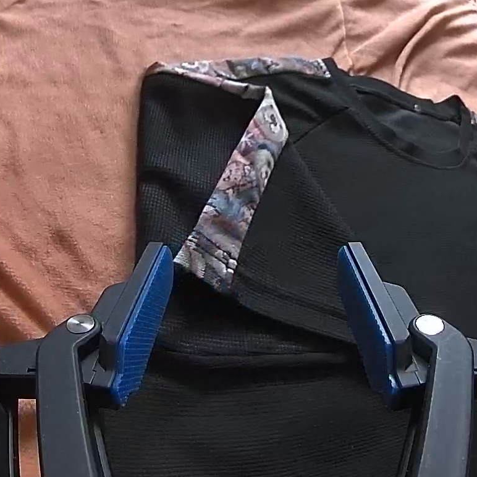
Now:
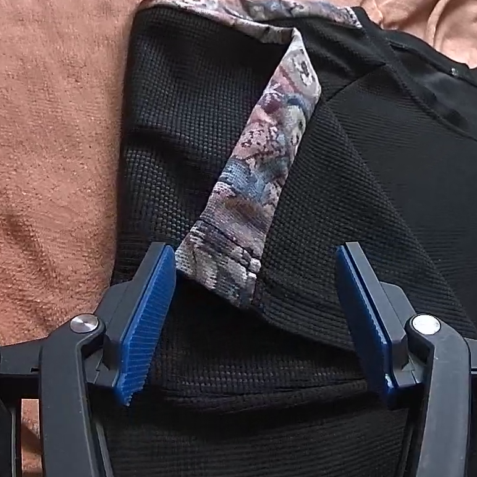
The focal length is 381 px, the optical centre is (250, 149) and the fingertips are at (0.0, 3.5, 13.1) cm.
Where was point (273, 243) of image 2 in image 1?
[247, 249]
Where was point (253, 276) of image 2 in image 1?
[230, 271]
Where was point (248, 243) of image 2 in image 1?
[227, 248]
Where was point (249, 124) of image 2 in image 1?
[229, 164]
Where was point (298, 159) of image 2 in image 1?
[267, 188]
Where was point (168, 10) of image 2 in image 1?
[169, 75]
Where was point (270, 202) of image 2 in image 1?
[244, 220]
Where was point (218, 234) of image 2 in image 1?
[206, 240]
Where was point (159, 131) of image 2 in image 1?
[164, 170]
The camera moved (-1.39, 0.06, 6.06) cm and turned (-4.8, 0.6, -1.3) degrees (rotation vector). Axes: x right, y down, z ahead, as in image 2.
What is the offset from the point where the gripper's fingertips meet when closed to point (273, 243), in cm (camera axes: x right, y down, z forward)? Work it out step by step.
In image 1: (247, 249)
Lens distortion: small
Corrected for the turn = (247, 249) rotated by (4.8, -0.6, 1.3) degrees = (241, 215)
Parallax in x = 241 - 273 = -32 px
Pixels from centre = 241 - 250 = -9 px
Depth = (focal length * move right - pixels from centre * move ahead) / parallax = (381 * (-1.39) - (-9) * 6.06) / (-32) = (-529.59 - (-54.54)) / (-32) = -475.05 / (-32) = 14.8 cm
Right of the camera = (x - centre x) * depth / focal length = (273 - 250) * 14.8 / 381 = 0.9 cm
Down from the camera = (y - centre y) * depth / focal length = (243 - 149) * 14.8 / 381 = 3.7 cm
Offset = (right, down, depth) - fingertips = (0.9, 3.7, 14.8) - (0.0, 3.5, 13.1) = (0.9, 0.2, 1.7) cm
Is that point where the fingertips would close? no
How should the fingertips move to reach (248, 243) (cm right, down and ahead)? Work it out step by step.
In image 1: (227, 248)
Lens distortion: too large to triangulate
Depth: about 14.2 cm
Right of the camera = (x - centre x) * depth / focal length = (248 - 250) * 14.2 / 381 = -0.1 cm
Down from the camera = (y - centre y) * depth / focal length = (243 - 149) * 14.2 / 381 = 3.5 cm
Offset = (right, down, depth) - fingertips = (-0.1, 3.5, 14.2) - (0.0, 3.5, 13.1) = (-0.1, 0.0, 1.1) cm
Is that point where the fingertips would close? maybe
